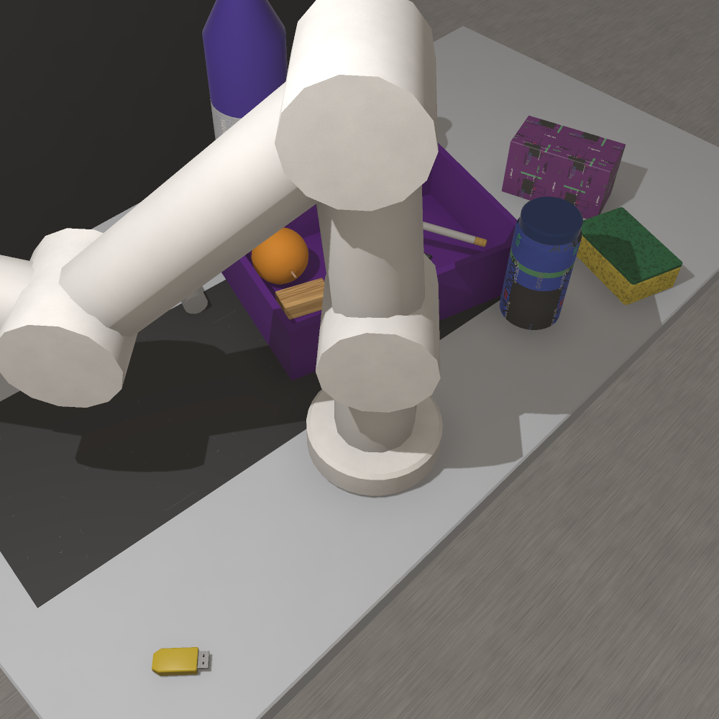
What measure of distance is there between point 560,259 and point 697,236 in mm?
293

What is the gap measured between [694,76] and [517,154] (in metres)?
1.647

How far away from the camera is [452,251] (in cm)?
103.5

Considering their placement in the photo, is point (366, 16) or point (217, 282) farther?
point (217, 282)

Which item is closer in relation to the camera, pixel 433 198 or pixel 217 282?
pixel 217 282

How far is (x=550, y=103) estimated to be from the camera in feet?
4.110

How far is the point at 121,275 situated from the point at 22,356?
10.8cm

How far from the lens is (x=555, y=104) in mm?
1252

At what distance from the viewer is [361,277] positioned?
634mm

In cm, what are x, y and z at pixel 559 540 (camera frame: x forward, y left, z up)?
(146.4, -34.0, -30.7)

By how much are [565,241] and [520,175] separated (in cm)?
25.5

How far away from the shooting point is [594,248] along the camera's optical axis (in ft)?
3.285

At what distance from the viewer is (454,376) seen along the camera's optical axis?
91.3 centimetres

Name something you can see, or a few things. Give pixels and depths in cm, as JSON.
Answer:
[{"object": "jar", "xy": [541, 262], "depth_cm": 87.6}, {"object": "box", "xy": [562, 165], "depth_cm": 104.8}]

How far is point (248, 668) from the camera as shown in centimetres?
70.5

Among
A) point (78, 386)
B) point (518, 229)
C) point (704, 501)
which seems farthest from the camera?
point (704, 501)

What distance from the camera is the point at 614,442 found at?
1.599m

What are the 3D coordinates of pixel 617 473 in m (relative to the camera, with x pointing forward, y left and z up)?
(1.554, -0.465, -0.205)
